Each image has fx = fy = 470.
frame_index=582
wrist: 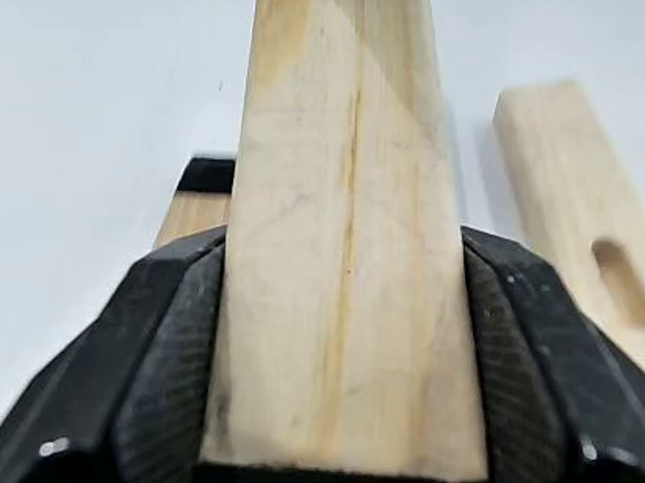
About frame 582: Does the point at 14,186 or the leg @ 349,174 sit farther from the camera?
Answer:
the point at 14,186
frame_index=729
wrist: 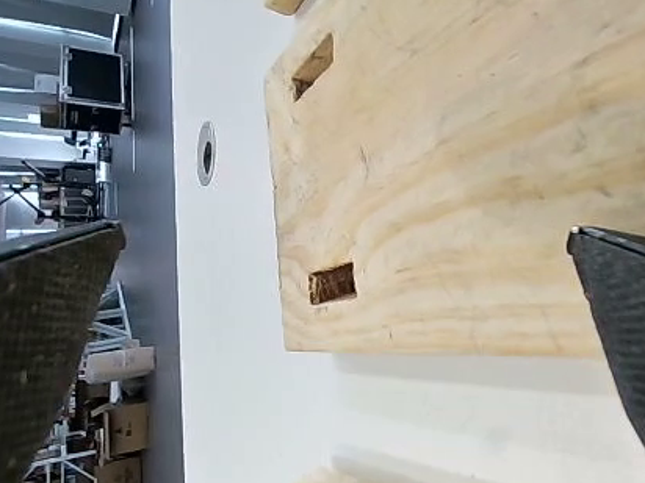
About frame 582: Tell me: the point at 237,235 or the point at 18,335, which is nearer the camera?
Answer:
the point at 237,235
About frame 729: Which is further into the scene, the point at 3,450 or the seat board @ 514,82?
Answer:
the seat board @ 514,82
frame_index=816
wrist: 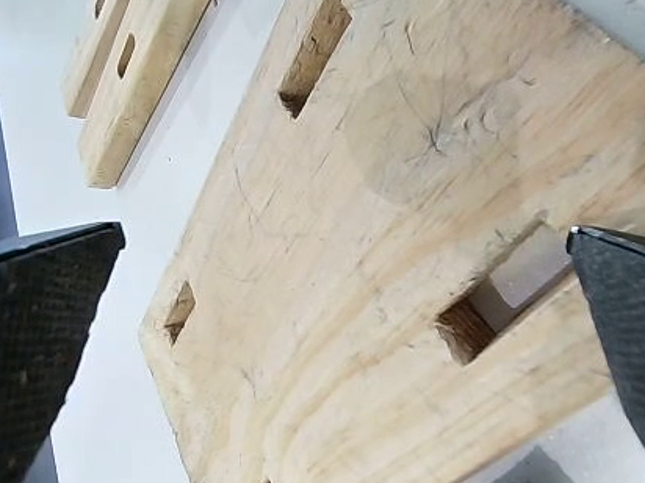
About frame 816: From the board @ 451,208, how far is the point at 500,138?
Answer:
about 1.9 cm
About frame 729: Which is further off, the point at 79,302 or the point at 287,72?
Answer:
the point at 287,72
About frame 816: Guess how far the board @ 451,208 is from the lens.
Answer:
about 11.0 cm
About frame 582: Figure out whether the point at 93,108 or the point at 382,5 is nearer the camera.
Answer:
the point at 382,5
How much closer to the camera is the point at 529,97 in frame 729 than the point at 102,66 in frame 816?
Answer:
16.9 cm
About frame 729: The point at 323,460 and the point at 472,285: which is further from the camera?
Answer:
the point at 323,460
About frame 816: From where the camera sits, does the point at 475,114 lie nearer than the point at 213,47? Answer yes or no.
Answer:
yes
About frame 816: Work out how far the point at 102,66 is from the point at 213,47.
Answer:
about 9.1 cm
